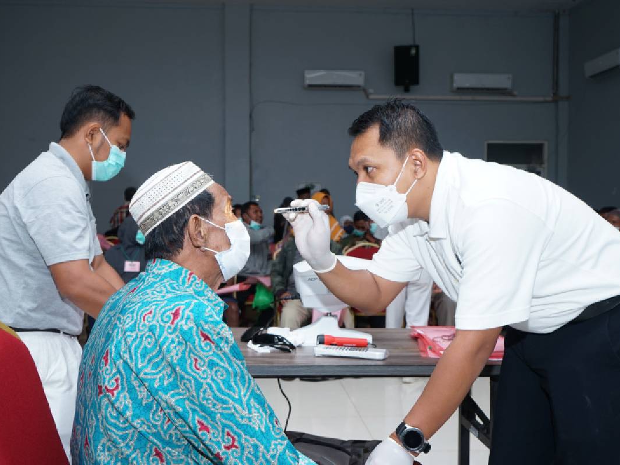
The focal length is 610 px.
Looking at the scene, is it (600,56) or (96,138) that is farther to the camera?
(600,56)

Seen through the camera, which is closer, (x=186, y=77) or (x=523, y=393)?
(x=523, y=393)

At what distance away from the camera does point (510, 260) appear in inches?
46.7

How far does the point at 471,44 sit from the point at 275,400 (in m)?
6.89

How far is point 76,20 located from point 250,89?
8.22 feet

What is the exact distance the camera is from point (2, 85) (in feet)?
26.8

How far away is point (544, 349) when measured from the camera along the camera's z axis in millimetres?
1412

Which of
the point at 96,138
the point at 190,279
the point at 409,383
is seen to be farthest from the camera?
the point at 409,383

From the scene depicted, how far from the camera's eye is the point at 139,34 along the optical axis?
829 cm

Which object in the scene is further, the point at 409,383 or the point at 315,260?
the point at 409,383

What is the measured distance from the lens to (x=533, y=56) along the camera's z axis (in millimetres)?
8932

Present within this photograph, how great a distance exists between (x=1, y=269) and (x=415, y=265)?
1.14 meters

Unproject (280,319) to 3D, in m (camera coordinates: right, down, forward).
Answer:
(-0.20, 0.59, 4.20)

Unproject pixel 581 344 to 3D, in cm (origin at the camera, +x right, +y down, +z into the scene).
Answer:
(59, 24, 135)

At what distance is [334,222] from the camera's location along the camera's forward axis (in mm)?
5001

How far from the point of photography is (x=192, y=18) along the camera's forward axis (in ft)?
27.4

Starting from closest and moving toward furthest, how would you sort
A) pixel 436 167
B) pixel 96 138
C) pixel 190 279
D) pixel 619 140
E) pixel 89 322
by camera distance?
pixel 190 279
pixel 436 167
pixel 96 138
pixel 89 322
pixel 619 140

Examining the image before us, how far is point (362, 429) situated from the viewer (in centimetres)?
309

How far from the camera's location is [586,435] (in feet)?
4.37

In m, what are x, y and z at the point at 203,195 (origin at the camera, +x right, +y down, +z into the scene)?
(-0.21, -0.07, 1.22)

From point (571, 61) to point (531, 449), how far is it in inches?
338

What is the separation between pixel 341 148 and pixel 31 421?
783cm

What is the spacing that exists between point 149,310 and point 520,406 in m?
0.99
